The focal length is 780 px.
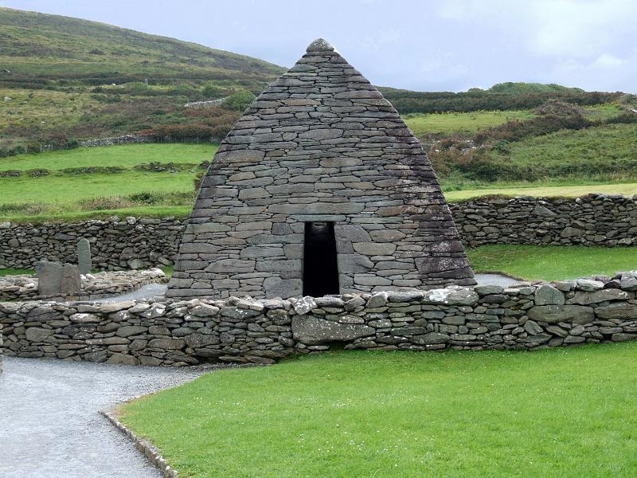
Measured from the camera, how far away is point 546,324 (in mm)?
11812

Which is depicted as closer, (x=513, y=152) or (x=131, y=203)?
(x=131, y=203)

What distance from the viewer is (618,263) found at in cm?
2217

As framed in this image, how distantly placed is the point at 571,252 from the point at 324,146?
12892 mm

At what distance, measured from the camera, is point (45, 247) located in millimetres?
31828

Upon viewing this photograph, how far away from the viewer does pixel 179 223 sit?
31281mm

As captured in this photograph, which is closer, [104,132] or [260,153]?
[260,153]

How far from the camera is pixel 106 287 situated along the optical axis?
77.2ft

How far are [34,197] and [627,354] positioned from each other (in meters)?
36.2

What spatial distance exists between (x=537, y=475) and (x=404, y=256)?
9.57 m

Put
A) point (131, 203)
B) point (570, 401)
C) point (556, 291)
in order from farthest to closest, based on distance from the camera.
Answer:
point (131, 203) → point (556, 291) → point (570, 401)

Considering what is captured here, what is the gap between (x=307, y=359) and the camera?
1229 centimetres

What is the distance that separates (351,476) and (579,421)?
7.57 feet

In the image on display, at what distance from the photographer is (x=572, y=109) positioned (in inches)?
2425

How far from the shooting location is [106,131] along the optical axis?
239ft

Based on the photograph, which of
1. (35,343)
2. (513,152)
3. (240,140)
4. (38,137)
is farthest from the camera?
(38,137)

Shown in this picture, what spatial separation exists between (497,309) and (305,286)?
31.0ft

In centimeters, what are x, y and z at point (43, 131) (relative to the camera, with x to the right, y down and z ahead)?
(-2660, -1043, 7500)

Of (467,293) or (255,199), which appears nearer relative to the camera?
(467,293)

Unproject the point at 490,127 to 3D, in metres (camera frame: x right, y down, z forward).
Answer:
(12.79, -8.24, 57.56)

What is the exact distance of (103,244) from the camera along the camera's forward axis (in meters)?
31.5

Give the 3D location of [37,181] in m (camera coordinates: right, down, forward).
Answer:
(-16.97, -3.49, 46.91)

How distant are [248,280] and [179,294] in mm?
1460
